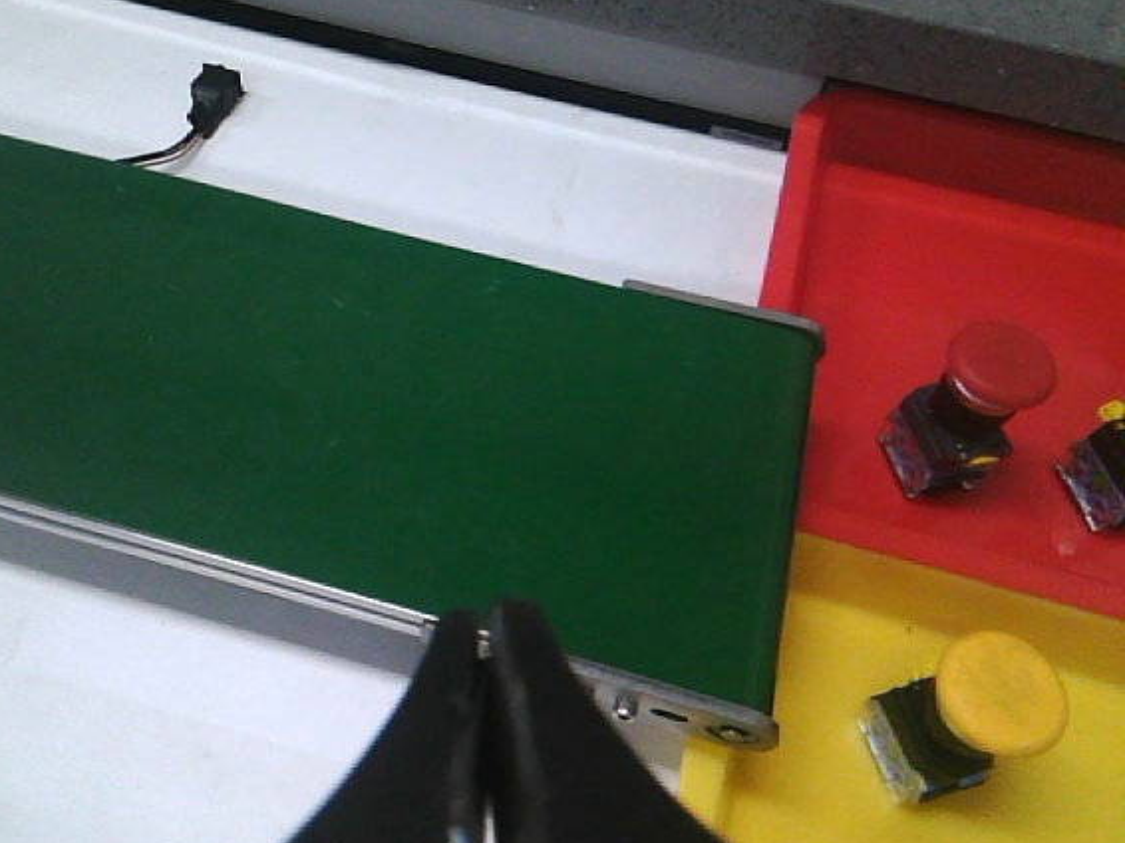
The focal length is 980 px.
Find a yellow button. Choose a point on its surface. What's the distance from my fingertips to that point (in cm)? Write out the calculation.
Where the fingertips would meet: at (507, 685), depth ≈ 11.7 cm
Yellow button: at (976, 708), depth ≈ 28.8 cm
Forward = object depth - fingertip depth = 28.8 - 11.7 = 17.1 cm
Right of the fingertips ≈ 14.1 cm
Down from the fingertips ≈ 5.3 cm
Distance = √(forward² + right² + down²) = √(17.1² + 14.1² + 5.3²) = 22.8 cm
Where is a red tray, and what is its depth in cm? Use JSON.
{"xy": [867, 261], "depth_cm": 47.5}
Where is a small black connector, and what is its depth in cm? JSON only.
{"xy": [213, 92], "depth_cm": 51.8}
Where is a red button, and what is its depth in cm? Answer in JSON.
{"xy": [980, 396], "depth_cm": 35.0}
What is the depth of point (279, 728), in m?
0.35
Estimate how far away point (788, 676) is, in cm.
36.7
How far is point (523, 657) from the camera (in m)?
0.10
